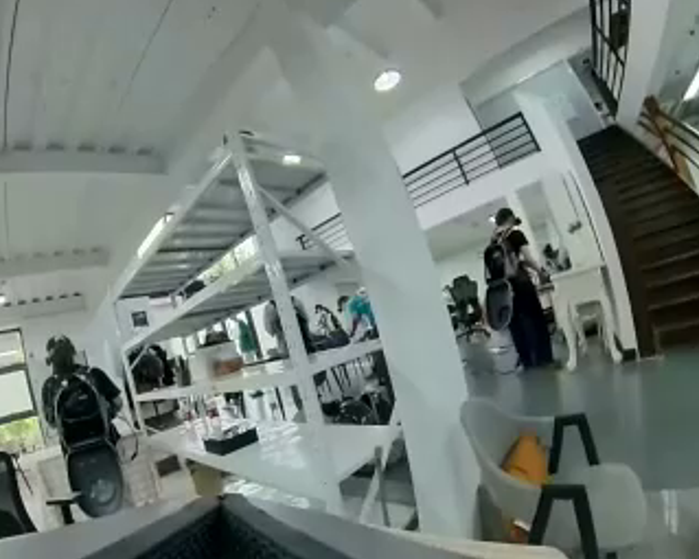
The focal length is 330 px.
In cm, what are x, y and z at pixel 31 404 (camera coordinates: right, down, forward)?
(-466.3, 181.9, 321.5)

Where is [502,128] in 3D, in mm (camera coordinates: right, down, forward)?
(3033, -2865, 6480)

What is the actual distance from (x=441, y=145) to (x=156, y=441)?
274.20 inches

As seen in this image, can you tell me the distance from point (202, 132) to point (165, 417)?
4667 millimetres

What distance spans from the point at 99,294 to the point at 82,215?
2359mm

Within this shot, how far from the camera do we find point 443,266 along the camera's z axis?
7.834 metres

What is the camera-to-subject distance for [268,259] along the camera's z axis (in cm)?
106.2

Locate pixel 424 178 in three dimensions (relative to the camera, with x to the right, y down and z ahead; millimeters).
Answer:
(1510, -1975, 6900)

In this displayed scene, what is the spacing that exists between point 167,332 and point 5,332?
419.1 cm

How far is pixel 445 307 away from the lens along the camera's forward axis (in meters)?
1.401

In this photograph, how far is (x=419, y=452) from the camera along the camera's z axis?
4.109 feet

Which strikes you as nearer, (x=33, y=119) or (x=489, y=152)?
(x=33, y=119)

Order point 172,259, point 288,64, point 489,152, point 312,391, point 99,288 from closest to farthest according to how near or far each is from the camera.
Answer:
point 312,391 < point 288,64 < point 172,259 < point 99,288 < point 489,152

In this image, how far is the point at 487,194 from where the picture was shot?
20.609ft

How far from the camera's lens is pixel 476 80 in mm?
6850

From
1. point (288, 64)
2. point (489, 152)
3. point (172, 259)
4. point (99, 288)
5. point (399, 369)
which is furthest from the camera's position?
point (489, 152)

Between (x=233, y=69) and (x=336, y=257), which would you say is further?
(x=233, y=69)

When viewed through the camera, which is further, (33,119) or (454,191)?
(454,191)

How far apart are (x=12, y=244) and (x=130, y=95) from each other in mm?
2170

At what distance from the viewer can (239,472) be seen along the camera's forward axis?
4.007ft

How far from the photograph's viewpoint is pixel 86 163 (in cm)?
180.0

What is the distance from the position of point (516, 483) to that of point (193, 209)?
152.8 cm

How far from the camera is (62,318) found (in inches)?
150.02
